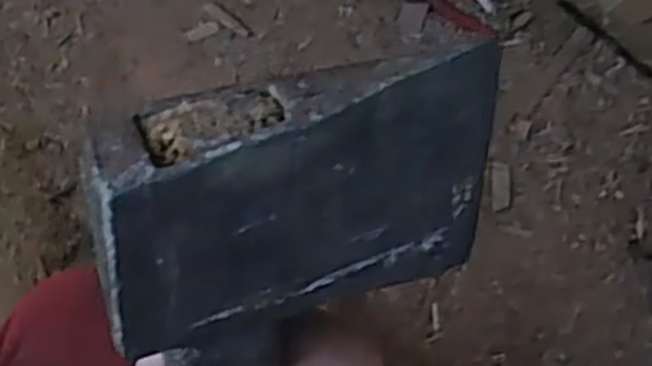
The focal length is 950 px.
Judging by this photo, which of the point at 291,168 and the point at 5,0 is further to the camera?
the point at 5,0

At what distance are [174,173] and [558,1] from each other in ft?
3.36

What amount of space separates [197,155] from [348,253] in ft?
0.20

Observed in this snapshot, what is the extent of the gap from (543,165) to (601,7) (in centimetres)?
19.8

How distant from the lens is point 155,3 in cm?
114.0

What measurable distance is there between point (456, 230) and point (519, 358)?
3.143 ft

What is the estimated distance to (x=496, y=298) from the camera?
1176mm

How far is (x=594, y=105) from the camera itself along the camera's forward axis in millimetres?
1184

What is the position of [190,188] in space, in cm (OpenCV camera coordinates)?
(-3.2, 0.1, 22.2)

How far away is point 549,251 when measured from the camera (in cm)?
117.5

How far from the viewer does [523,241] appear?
1.17 metres

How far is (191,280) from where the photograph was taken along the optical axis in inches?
9.40

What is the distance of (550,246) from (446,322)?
0.514ft

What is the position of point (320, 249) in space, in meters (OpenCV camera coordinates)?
(-0.002, 0.018, 0.257)

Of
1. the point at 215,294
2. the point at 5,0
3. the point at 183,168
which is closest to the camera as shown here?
the point at 183,168

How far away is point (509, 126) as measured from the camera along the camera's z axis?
3.873 ft

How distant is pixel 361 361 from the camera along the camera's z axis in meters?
0.29

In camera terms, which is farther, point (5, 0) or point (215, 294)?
point (5, 0)

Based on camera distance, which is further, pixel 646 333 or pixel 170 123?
pixel 646 333

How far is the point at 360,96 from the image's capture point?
23.5 centimetres

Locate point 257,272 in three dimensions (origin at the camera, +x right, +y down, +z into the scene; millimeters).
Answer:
(-18, 24, 249)

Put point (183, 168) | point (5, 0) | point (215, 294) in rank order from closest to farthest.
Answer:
point (183, 168) → point (215, 294) → point (5, 0)

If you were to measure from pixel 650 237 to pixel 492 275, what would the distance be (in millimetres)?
195
